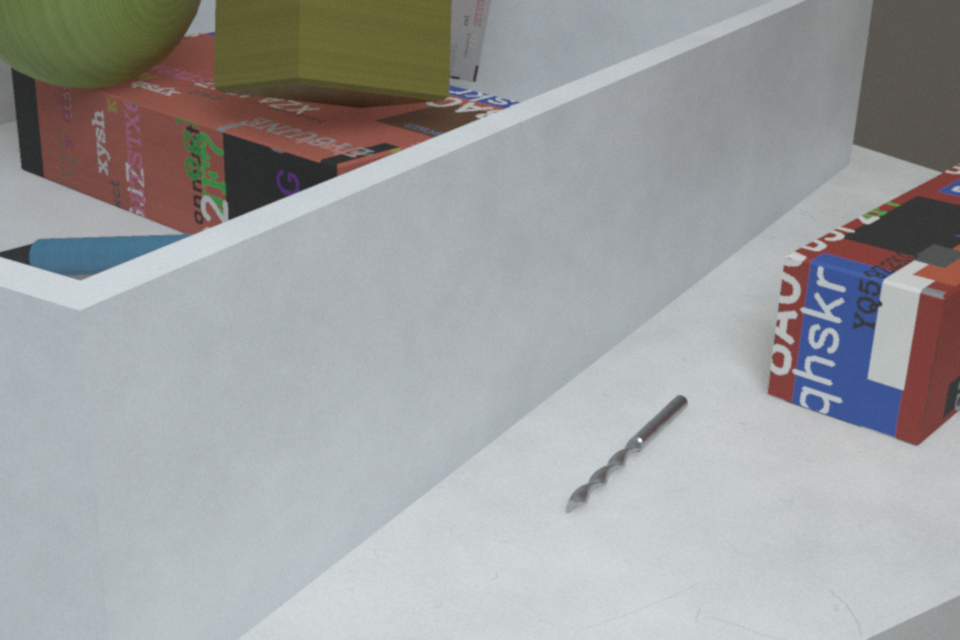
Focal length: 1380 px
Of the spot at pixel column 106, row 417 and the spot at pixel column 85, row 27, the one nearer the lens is the spot at pixel column 106, row 417.
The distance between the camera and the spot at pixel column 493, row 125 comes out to 29.6 centimeters.
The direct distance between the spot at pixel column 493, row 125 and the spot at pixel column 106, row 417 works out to 12.0 centimeters.
